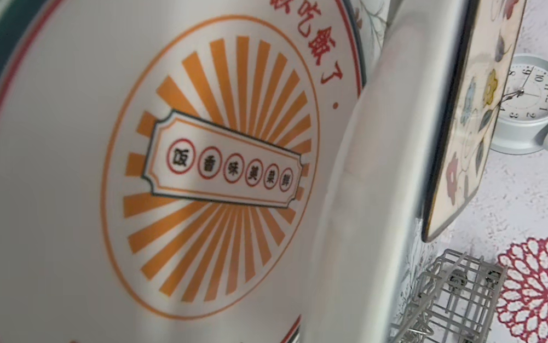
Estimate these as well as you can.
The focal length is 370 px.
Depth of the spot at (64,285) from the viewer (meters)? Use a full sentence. The camera sees the spot at (64,285) at a depth of 0.102 meters.
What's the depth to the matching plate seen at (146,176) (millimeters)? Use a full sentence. The estimated depth of the matching plate seen at (146,176) from the camera is 117 millimeters.
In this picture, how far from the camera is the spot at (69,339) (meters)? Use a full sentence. Measured from the camera, the spot at (69,339) is 0.104 meters away.
